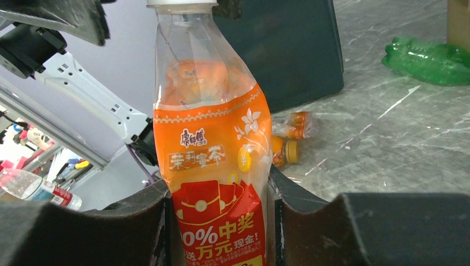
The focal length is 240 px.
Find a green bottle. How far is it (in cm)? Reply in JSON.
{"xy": [434, 62], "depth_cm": 39.3}
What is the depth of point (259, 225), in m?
0.097
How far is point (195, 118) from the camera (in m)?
0.091
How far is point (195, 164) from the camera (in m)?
0.091
